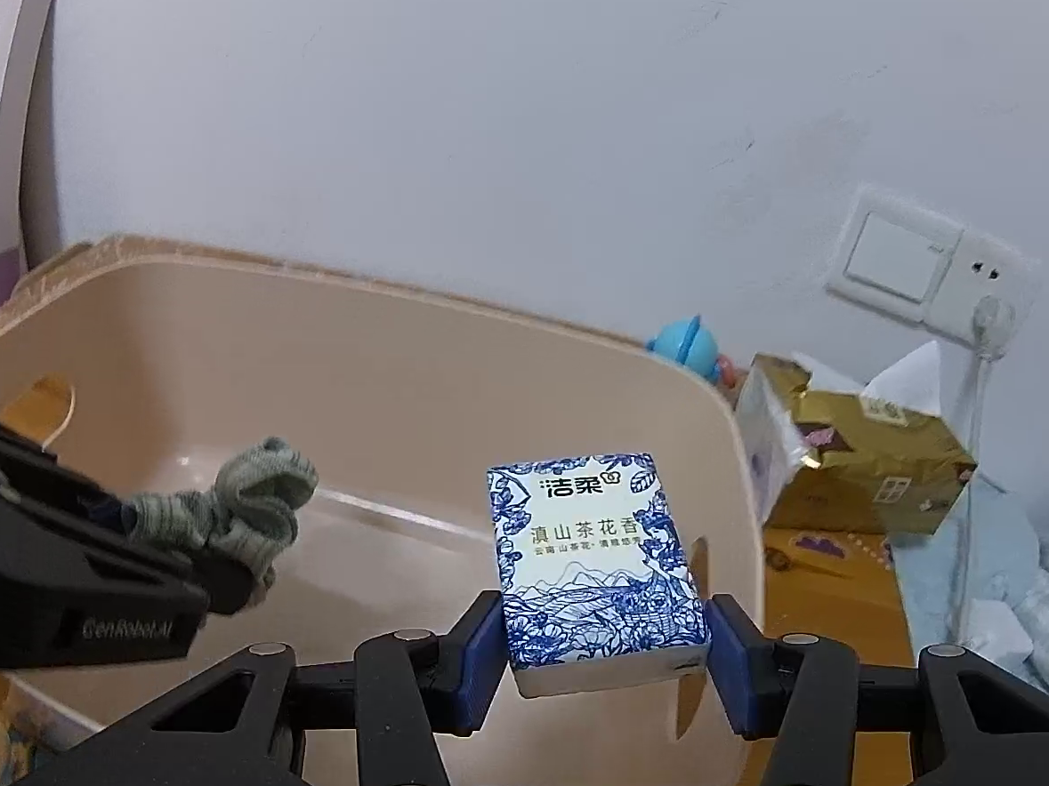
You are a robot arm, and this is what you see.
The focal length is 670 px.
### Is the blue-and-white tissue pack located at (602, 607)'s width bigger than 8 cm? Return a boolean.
false

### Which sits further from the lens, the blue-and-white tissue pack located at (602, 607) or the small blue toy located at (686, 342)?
the small blue toy

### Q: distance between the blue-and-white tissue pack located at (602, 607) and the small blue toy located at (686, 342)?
30.3 cm

